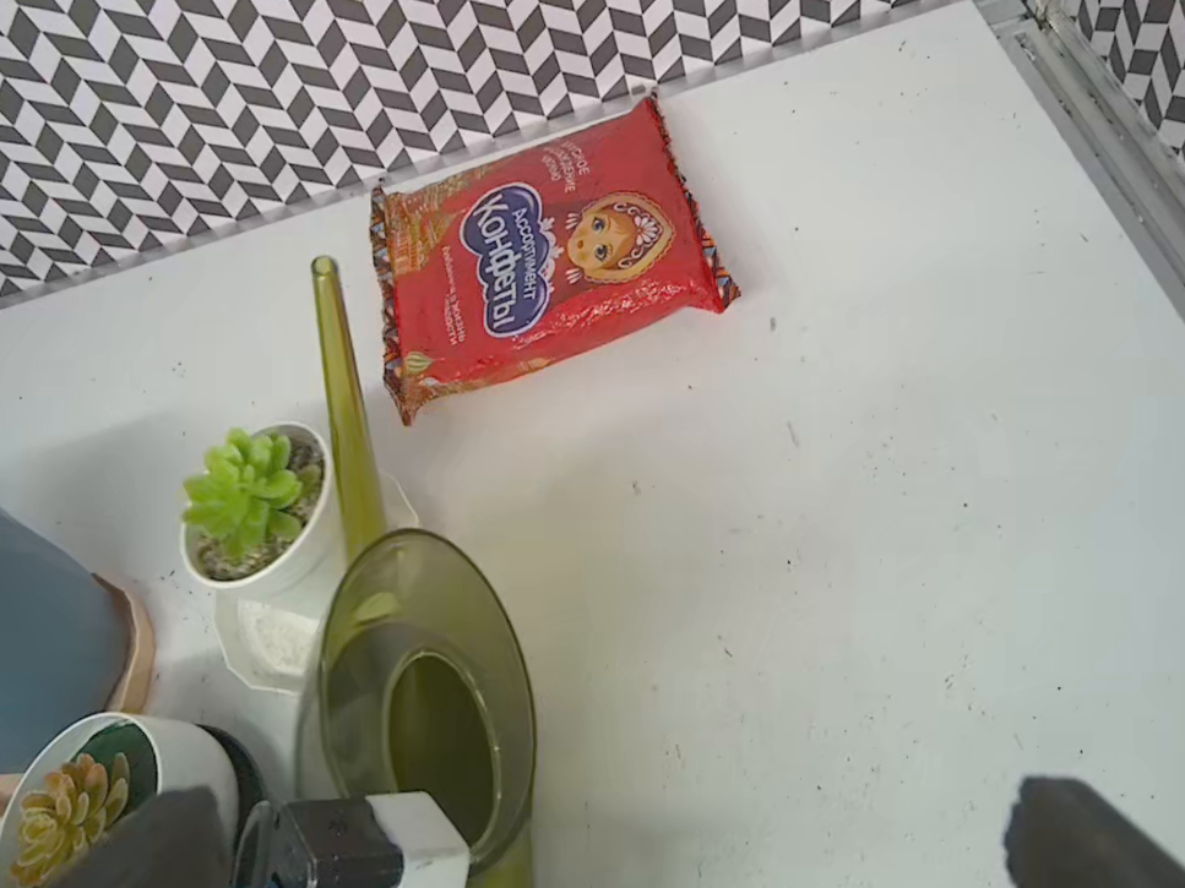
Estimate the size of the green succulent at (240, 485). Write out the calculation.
Actual size ~ 6.7 cm
Endpoints: (209, 450), (291, 541)
Size in pixels = sqrt((291 - 209)**2 + (541 - 450)**2) = 122 px
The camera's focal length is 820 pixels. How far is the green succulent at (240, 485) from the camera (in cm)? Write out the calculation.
Depth = focal length * actual size / size in pixels = 820 * 6.7 / 122 = 45.0 cm
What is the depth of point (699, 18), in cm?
64.1
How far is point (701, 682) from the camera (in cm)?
41.8
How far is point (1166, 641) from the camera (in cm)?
37.9
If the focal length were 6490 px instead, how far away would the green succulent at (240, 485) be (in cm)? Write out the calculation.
Depth = focal length * actual size / size in pixels = 6490 * 6.7 / 122 = 356.4 cm
